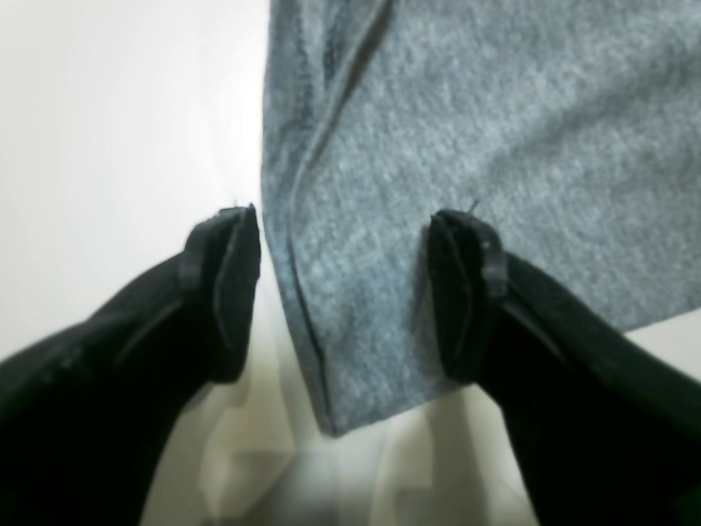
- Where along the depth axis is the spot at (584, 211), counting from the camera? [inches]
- Depth: 4.8 in.
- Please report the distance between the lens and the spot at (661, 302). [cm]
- About 12.6 cm from the camera.
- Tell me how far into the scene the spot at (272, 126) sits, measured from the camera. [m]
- 0.108 m or so.
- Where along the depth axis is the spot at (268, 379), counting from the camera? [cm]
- Somewhere near 11.8 cm.
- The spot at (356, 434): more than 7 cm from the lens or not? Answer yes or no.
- yes
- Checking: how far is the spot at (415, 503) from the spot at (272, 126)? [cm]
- Estimated: 12.2 cm.
